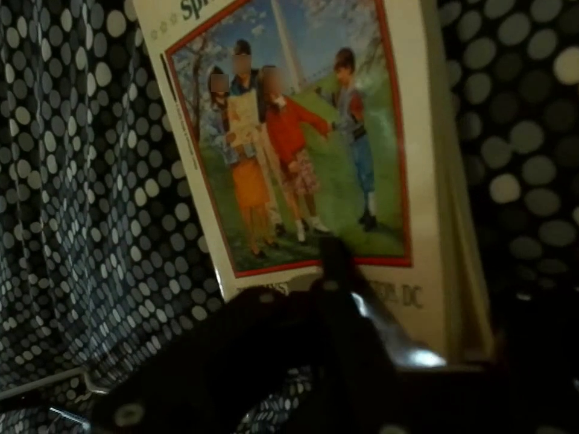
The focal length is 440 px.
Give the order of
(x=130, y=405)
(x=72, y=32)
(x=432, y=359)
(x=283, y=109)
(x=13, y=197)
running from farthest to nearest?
(x=13, y=197) → (x=72, y=32) → (x=283, y=109) → (x=432, y=359) → (x=130, y=405)

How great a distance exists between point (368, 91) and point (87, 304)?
0.863 ft

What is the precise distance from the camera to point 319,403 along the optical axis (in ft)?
0.283

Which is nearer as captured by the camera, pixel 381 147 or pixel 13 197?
pixel 381 147

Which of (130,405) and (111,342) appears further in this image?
(111,342)

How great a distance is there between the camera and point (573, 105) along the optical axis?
0.375 ft

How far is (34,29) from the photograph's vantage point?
0.955 feet

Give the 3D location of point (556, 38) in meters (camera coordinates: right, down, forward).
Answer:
(0.069, -0.046, 0.116)

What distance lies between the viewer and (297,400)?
20.8 cm

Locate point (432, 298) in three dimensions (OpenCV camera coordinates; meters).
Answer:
(0.040, 0.023, 0.125)

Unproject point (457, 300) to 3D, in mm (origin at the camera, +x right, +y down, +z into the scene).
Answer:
(45, 23, 121)

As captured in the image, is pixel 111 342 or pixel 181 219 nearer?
pixel 181 219

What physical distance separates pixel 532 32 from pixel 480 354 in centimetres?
8.6

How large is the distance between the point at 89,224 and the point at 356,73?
0.199 meters

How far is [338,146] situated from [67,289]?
26.9 centimetres

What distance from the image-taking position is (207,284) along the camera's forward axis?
8.40 inches

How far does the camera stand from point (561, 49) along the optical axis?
11.5cm

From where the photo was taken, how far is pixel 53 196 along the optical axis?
0.995 feet

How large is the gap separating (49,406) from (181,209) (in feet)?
0.920

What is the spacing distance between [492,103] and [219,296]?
5.62 inches

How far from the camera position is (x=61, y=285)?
328 millimetres

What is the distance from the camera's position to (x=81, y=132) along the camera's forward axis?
26.6cm

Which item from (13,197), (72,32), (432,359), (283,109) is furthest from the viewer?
(13,197)
